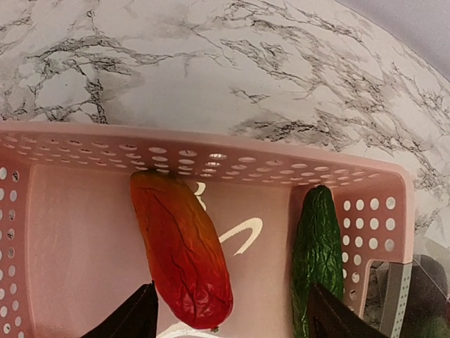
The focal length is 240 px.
Moving sideways at a steady speed, the pink basket at <74, 260> would exit the picture quickest by heading which way, left or right?
Answer:
left
Tapping the green cucumber on its left edge sends it which way, away from the centre or toward the centre of the image?
Answer:
away from the centre
Moving the pink basket at <74, 260> which way, left or right, would make it more off-centre in the picture?
Answer:
left
